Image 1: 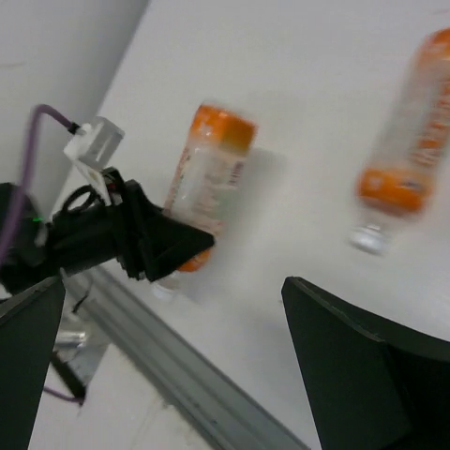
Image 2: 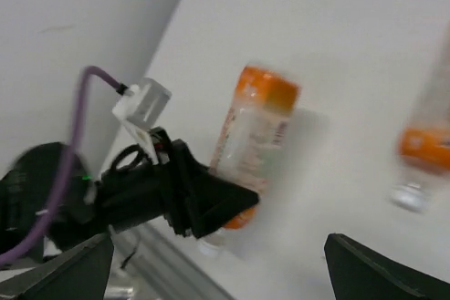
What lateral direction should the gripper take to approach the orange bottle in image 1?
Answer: right
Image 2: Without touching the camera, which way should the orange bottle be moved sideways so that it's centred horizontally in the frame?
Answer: left
